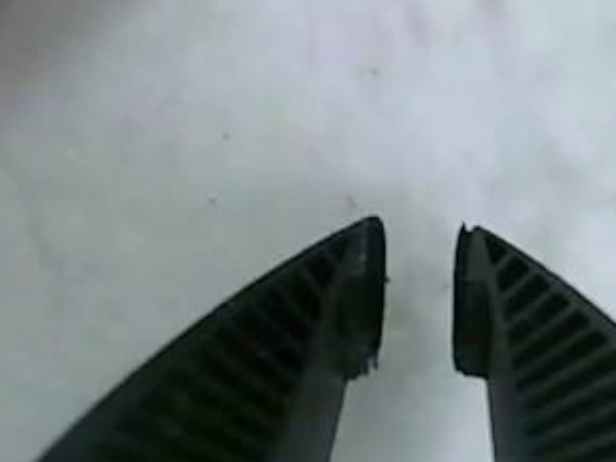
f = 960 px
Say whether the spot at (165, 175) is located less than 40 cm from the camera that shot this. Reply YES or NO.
YES
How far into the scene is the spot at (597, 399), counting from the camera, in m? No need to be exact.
Roughly 0.10 m.
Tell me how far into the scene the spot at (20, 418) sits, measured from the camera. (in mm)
I'd say 179 mm.
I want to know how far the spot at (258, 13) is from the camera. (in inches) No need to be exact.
The spot at (258, 13) sits about 7 in away.
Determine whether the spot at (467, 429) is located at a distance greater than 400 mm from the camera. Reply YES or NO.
NO
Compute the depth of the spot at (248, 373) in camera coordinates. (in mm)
About 110 mm from the camera.
